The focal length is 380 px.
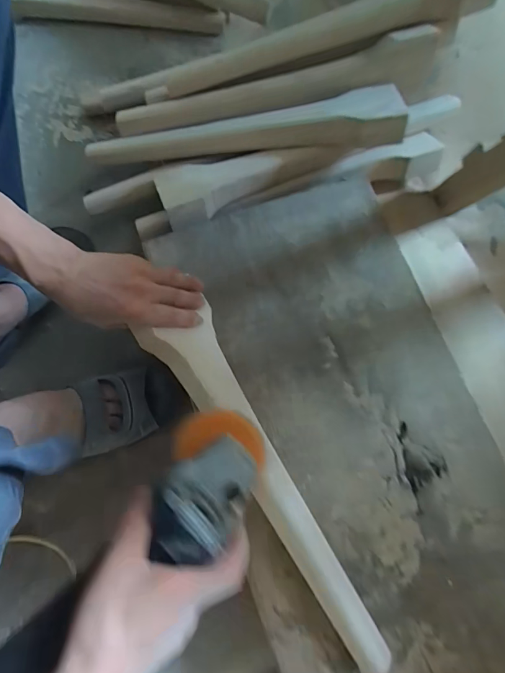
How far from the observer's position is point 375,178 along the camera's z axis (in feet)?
1.92

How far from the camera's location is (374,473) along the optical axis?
0.49 m

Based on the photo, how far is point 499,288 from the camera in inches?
26.97

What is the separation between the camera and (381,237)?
535 mm

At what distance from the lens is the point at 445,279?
609 millimetres

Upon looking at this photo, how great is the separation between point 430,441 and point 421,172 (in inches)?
15.12

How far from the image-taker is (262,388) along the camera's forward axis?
475 millimetres

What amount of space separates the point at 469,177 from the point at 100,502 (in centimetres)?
70.5

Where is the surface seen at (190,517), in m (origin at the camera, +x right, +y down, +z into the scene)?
(-0.051, 0.139, 0.305)

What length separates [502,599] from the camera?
48.6cm

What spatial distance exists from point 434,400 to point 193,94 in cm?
53.8

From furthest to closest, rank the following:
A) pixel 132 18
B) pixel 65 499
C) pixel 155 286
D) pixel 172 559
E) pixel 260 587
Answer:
pixel 132 18 > pixel 65 499 > pixel 260 587 > pixel 155 286 > pixel 172 559

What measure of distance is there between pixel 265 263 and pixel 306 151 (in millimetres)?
182

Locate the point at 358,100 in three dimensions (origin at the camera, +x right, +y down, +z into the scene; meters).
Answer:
(0.145, -0.334, 0.524)

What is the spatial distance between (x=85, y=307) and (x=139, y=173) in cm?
31.3

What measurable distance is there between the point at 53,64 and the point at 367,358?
0.75 meters

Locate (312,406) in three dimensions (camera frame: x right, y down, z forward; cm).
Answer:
(6.8, 8.1, 47.8)

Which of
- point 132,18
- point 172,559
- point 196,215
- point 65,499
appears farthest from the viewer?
point 132,18

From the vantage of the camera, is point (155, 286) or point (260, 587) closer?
point (155, 286)

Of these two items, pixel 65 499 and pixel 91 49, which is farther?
pixel 91 49

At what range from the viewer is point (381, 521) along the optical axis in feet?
1.60

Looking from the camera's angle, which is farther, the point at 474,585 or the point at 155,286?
the point at 474,585

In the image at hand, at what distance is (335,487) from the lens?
19.03 inches
